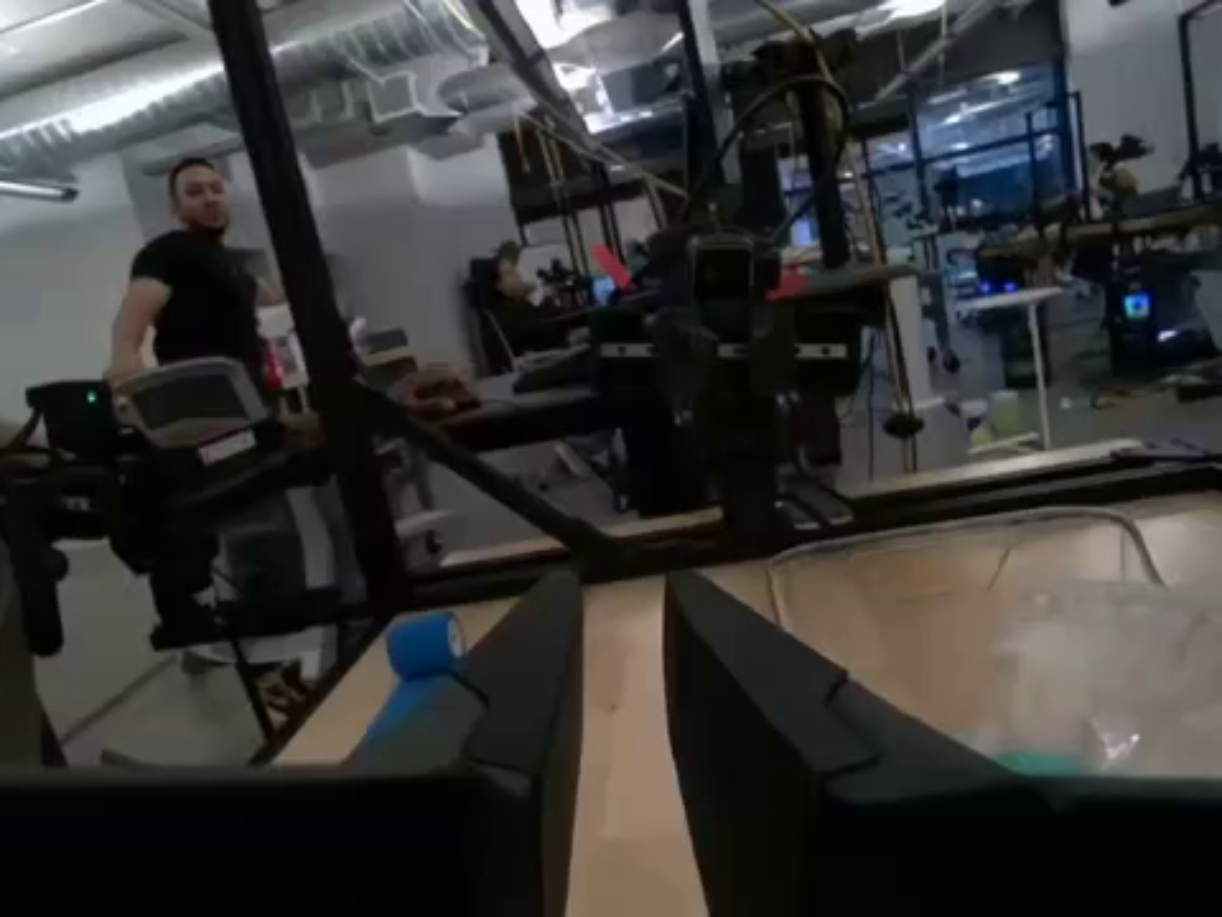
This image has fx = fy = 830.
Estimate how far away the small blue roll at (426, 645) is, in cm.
64.8
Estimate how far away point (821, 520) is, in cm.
73.3
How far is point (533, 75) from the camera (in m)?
4.558
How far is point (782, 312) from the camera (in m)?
0.573
